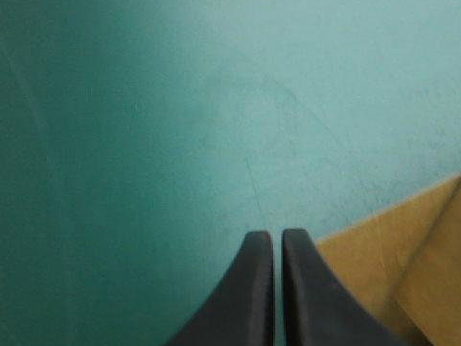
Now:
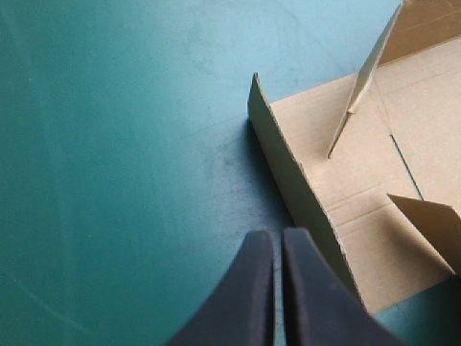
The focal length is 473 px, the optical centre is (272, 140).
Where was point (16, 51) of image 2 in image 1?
[36, 130]
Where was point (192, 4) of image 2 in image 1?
[197, 84]
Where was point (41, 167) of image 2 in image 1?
[50, 238]
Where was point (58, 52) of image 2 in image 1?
[74, 130]
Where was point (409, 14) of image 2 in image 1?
moved
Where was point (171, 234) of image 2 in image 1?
[169, 305]
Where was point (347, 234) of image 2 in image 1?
hidden
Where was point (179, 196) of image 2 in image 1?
[179, 268]
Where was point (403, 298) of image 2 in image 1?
out of view
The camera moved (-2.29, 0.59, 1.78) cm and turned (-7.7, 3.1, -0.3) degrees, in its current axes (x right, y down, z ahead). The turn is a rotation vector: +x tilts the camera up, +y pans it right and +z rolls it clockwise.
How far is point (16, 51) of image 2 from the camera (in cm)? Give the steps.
Same point in image 1: (36, 130)
Lens distortion: small
Without the rotation = (36, 130) rotated by (7.7, -3.1, 0.3) degrees = (0, 63)
Parallax in x = 0 - 16 = -16 px
Pixels from centre = 0 - 272 = -272 px
Depth = (focal length * move right - pixels from centre * move ahead) / parallax = (473 * (-2.29) - (-272) * 1.78) / (-16) = (-1083.17 - (-484.16)) / (-16) = -599.01 / (-16) = 37.4 cm
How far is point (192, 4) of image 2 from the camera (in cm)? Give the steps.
Same point in image 1: (197, 84)
Lens distortion: small
Without the rotation = (197, 84) rotated by (7.7, -3.1, 0.3) degrees = (169, 17)
Parallax in x = 169 - 192 = -23 px
Pixels from centre = 169 - 272 = -103 px
Depth = (focal length * move right - pixels from centre * move ahead) / parallax = (473 * (-2.29) - (-103) * 1.78) / (-23) = (-1083.17 - (-183.34)) / (-23) = -899.83 / (-23) = 39.1 cm
